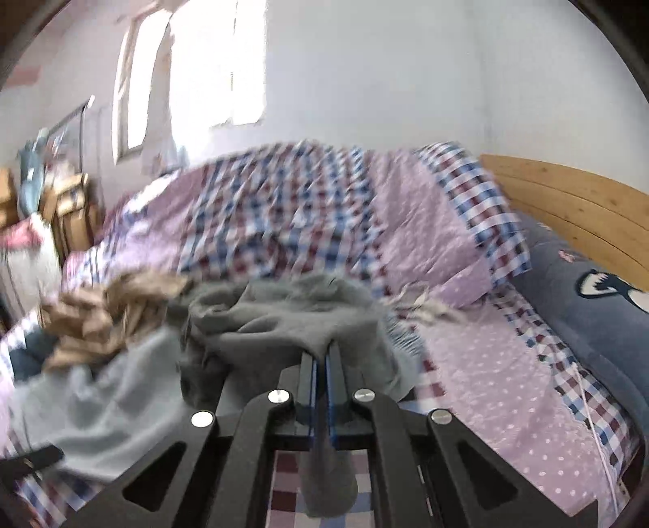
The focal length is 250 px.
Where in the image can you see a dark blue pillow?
[588,293]

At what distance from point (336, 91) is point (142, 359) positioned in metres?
1.213

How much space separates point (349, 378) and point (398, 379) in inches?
9.67

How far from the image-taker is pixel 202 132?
0.980 m

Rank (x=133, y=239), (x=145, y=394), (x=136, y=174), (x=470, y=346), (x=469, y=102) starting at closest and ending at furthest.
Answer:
(x=145, y=394)
(x=470, y=346)
(x=133, y=239)
(x=469, y=102)
(x=136, y=174)

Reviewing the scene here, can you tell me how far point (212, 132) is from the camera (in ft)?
3.231

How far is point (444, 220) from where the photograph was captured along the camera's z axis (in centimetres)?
52.8

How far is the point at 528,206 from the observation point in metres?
0.712

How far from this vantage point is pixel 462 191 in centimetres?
51.0

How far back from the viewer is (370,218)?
660 mm

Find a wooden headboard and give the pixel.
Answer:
(568, 203)

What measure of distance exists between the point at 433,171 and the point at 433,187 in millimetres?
59

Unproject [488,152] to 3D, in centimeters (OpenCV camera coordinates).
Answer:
(91.1, -70.2, 98.3)

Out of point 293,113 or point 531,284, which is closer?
point 531,284

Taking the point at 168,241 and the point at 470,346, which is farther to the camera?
the point at 168,241

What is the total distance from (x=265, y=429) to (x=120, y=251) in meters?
0.772

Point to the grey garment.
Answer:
(292, 317)

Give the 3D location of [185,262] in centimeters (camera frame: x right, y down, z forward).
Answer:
(-32.4, -4.6, 54.0)

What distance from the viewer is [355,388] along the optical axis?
8.5cm

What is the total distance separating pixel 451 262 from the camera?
0.491 metres
